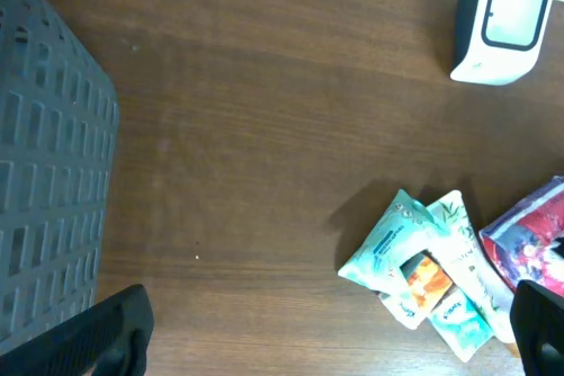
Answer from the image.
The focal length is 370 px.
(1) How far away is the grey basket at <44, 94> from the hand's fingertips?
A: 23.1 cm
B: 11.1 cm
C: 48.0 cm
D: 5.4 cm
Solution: A
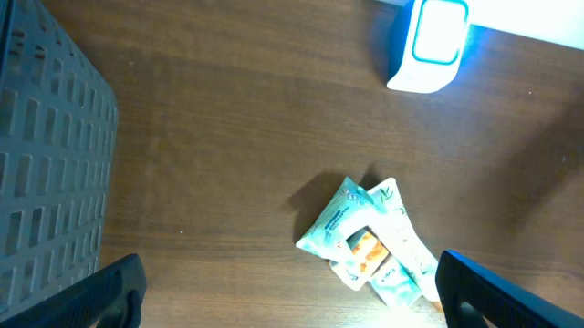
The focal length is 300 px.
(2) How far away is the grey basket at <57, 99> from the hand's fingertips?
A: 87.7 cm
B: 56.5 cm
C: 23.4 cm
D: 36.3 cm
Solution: C
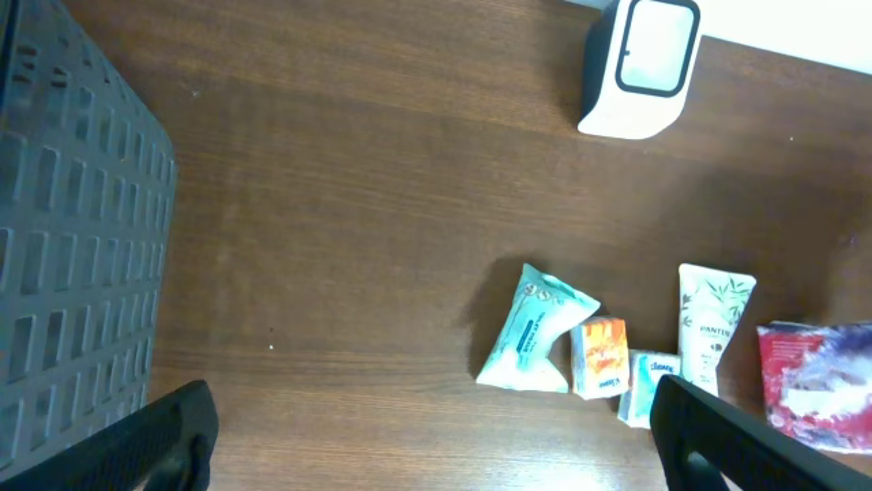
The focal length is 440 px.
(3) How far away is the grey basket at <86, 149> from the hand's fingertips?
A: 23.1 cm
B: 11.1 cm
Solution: A
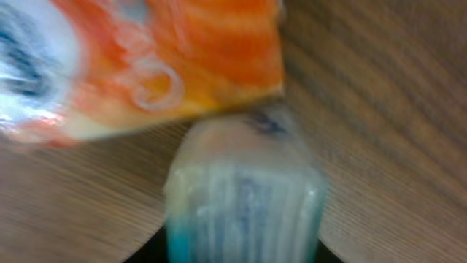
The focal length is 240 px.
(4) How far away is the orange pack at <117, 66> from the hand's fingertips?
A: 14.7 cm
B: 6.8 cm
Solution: B
